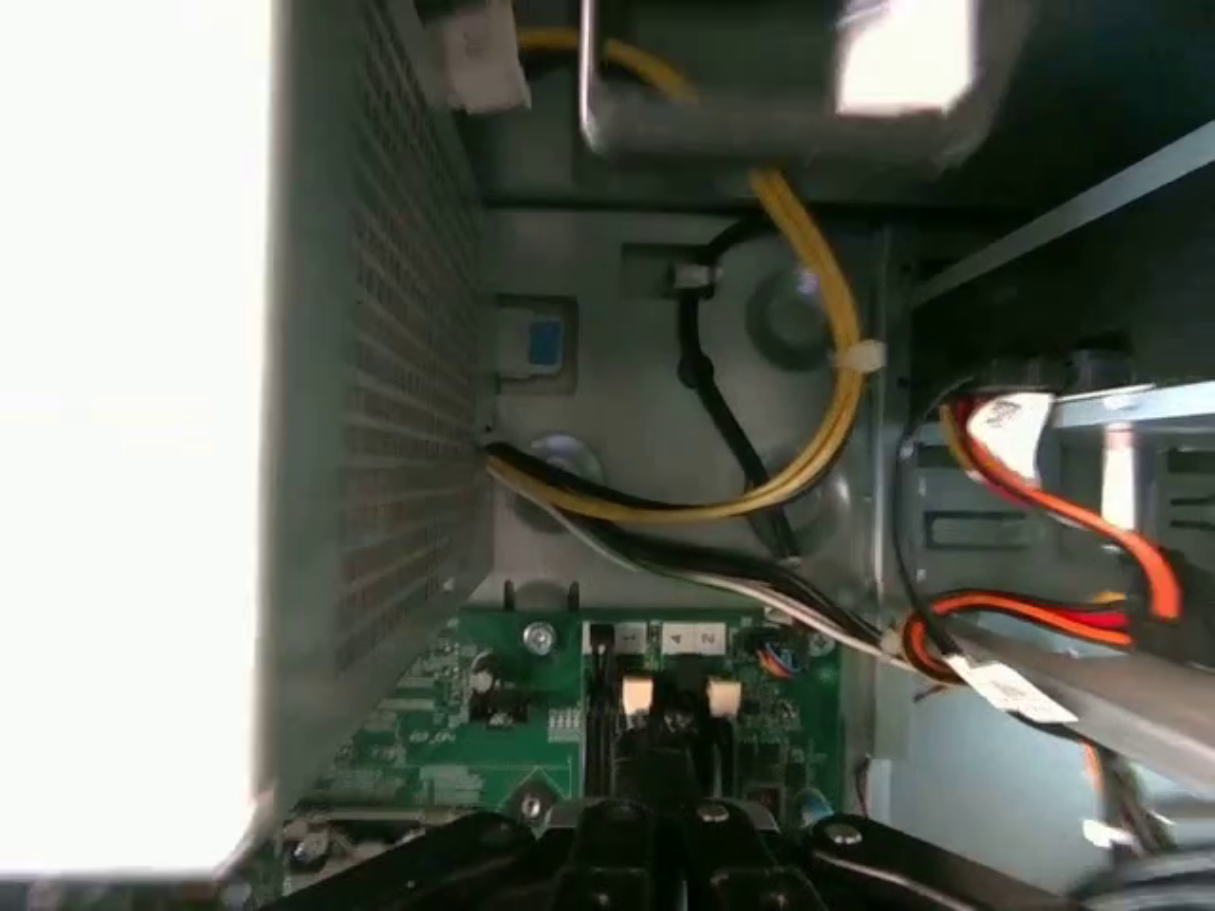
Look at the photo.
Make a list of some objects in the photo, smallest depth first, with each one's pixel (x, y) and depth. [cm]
1. gray metal bracket: [612, 120]; 5.5 cm
2. orange cable: [1164, 598]; 12.3 cm
3. yellow cable: [769, 186]; 12.3 cm
4. black cable: [536, 63]; 12.6 cm
5. black cable: [936, 631]; 13.9 cm
6. black cable: [1113, 815]; 15.9 cm
7. yellow cable: [950, 427]; 15.9 cm
8. black cable: [1122, 794]; 15.9 cm
9. orange cable: [914, 629]; 17.3 cm
10. black cable: [521, 460]; 17.8 cm
11. black cable: [722, 731]; 17.9 cm
12. black cable: [638, 547]; 18.9 cm
13. black cable: [602, 691]; 19.0 cm
14. green circuit board: [424, 752]; 19.2 cm
15. black cable: [695, 371]; 20.5 cm
16. black cable: [860, 771]; 20.6 cm

